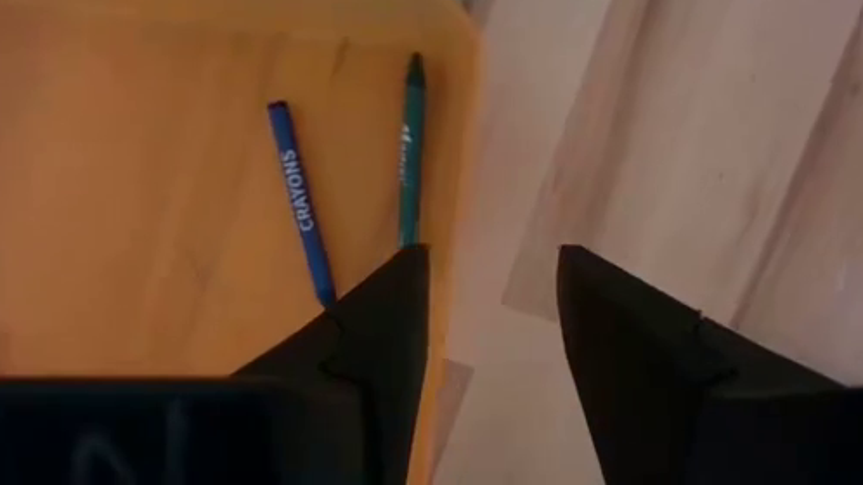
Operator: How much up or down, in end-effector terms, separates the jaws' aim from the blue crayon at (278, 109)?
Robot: Up: 0.008 m.
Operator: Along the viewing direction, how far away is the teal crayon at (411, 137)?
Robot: Roughly 0.213 m.
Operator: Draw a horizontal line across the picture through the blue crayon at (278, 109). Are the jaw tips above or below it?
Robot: Below.
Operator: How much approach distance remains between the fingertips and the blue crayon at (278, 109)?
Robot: Roughly 0.110 m.
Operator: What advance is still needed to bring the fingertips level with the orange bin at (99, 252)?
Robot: Roughly 0.100 m.
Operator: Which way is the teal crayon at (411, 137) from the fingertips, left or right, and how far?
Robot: Left: 0.026 m.
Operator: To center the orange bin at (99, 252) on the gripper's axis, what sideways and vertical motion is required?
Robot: Left: 0.150 m, down: 0.047 m.
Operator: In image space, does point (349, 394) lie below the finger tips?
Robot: Yes.
